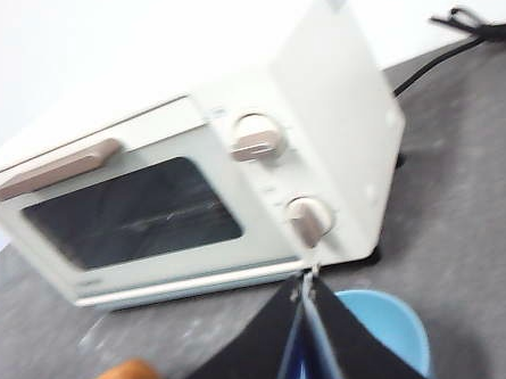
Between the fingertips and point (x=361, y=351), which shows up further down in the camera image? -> In the camera image, point (x=361, y=351) appears further down.
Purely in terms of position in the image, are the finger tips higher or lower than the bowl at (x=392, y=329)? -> The finger tips are higher in the image.
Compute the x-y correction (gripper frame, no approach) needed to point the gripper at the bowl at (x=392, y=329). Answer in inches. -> Shift 2.2 in right and 4.8 in down.
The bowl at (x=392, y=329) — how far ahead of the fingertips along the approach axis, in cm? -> I'd say 14.8 cm.
